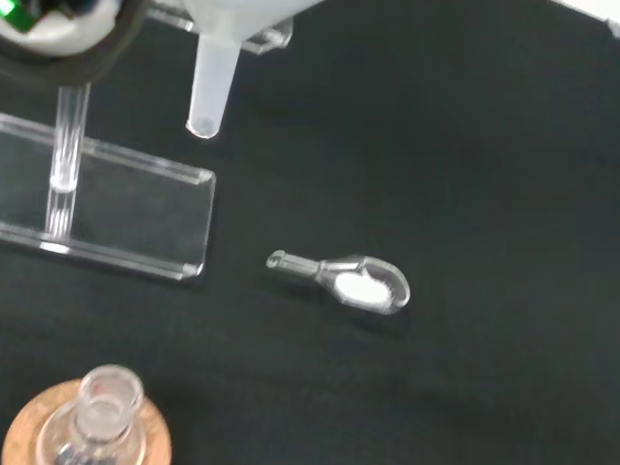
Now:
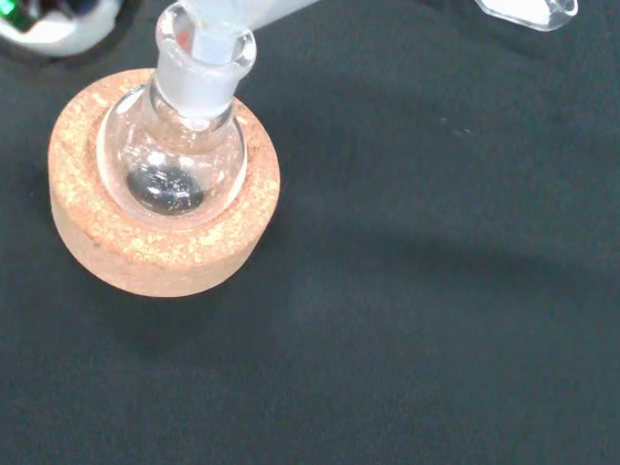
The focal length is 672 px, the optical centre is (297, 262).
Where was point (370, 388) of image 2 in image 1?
out of view
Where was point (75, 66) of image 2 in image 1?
[30, 370]
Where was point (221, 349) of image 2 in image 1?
out of view
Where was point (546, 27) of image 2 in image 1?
[387, 311]
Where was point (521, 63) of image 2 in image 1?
[369, 340]
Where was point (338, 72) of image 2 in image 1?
[227, 357]
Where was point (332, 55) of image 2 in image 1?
[224, 344]
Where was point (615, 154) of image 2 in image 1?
[440, 408]
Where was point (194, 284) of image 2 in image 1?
out of view
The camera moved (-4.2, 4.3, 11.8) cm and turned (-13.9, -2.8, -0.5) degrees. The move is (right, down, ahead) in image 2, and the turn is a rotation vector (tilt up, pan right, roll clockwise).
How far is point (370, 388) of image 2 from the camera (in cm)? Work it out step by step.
In image 1: out of view, so can't triangulate
Depth ≈ 25.3 cm
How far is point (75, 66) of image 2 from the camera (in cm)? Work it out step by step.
In image 1: (30, 370)
Lens distortion: small
Corrected for the turn = (30, 370) rotated by (13.9, 2.8, 0.5) degrees = (69, 203)
Disparity in y = 203 − 66 = 137 px
Pixels from centre = 203 − 262 = -59 px
Depth = (focal length × move down − pixels from centre × move ahead) / disparity = (672 × 4.3 − (-59) × 11.8) / 137 = (2889.6 − (-696.2)) / 137 = 3585.8 / 137 = 26.2 cm
